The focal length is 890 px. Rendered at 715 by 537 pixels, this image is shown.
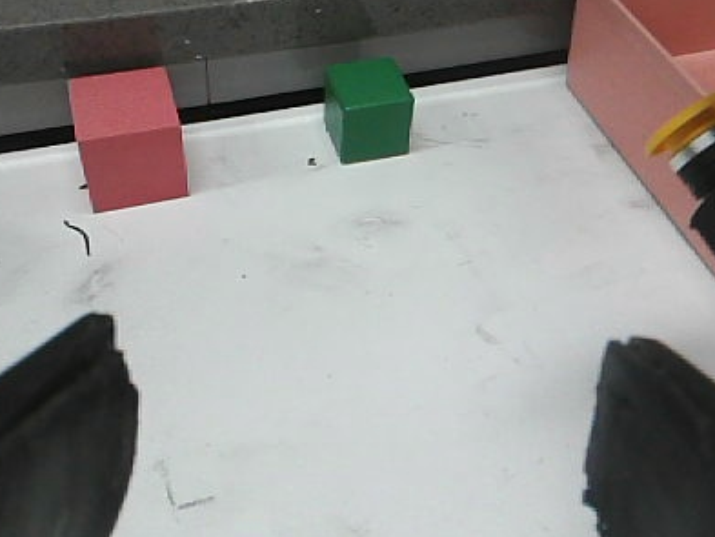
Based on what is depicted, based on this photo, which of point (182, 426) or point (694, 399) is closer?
point (694, 399)

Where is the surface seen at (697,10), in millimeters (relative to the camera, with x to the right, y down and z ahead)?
(256, -194, 654)

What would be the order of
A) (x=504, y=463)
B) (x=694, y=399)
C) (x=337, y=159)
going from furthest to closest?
(x=337, y=159) > (x=504, y=463) > (x=694, y=399)

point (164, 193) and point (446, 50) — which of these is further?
point (446, 50)

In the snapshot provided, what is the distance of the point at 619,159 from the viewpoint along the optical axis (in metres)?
0.61

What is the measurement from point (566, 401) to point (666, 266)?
4.90 inches

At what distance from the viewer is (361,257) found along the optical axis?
541 millimetres

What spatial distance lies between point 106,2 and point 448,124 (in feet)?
0.80

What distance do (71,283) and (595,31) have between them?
1.225ft

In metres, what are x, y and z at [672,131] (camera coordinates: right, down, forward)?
(0.120, -0.052, 0.336)

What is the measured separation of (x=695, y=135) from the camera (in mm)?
336

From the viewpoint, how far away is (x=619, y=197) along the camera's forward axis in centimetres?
58.4

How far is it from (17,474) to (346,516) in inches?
14.37

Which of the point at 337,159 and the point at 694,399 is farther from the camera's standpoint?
the point at 337,159

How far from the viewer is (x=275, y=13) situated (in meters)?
0.56

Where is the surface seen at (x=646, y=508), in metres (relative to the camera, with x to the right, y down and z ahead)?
(0.029, 0.024, 0.093)

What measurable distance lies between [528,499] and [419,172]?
0.770 ft

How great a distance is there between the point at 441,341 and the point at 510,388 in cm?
4.6

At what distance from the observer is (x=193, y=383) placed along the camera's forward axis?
1.571 feet

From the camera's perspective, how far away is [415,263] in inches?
21.27

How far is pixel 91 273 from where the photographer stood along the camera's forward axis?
1.724ft

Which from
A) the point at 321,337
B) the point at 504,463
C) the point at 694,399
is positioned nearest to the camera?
the point at 694,399

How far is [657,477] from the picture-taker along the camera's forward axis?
90 millimetres
